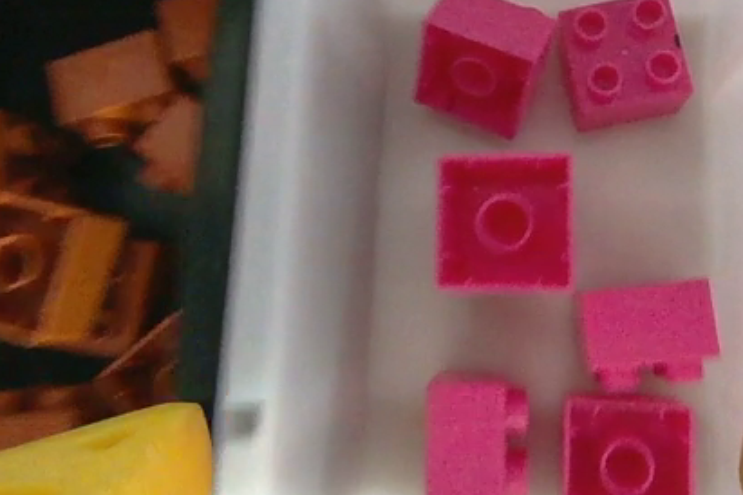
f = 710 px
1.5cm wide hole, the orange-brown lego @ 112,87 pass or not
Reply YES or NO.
NO.
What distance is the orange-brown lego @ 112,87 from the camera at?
19.2cm.
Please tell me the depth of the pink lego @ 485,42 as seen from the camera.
18.4cm.
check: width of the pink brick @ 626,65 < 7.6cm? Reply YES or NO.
YES.
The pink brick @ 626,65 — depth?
19.6cm.
